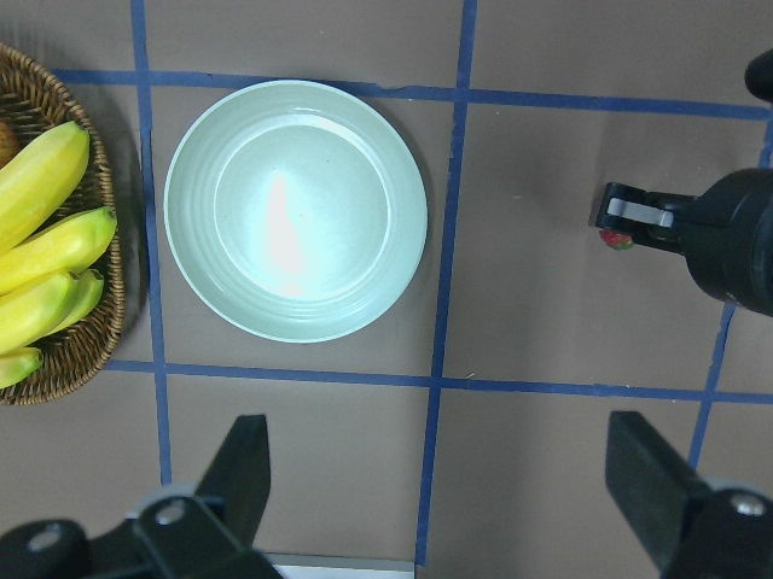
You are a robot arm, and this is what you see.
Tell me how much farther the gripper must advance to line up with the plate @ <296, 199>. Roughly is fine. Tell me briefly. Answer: To be level with the plate @ <296, 199>, the gripper must still advance 29 cm.
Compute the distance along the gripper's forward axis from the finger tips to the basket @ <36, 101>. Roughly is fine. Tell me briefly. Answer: The remaining forward travel before the fingers are even with the basket @ <36, 101> is 28 cm.
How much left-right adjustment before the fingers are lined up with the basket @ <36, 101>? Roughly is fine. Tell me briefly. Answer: Lining my fingers up with the basket @ <36, 101> takes a sideways move of 28 cm left.
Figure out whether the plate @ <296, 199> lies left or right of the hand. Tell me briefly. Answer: The plate @ <296, 199> is positioned to the gripper's left.
